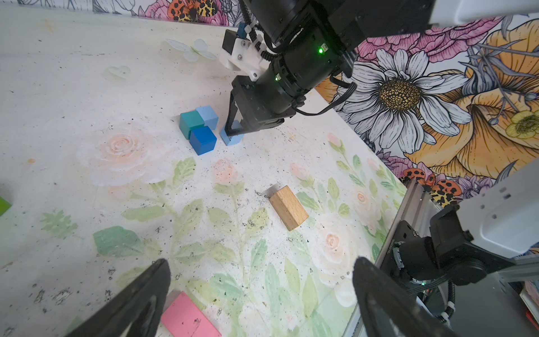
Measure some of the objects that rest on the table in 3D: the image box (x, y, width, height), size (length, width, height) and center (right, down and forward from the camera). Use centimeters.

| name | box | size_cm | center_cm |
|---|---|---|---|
| wooden block | [270, 185, 39, 46] | [5.8, 3.0, 2.9] | [3.0, 6.3, 32.0] |
| green block | [179, 111, 25, 29] | [3.4, 3.1, 3.1] | [-13.3, -6.6, 31.7] |

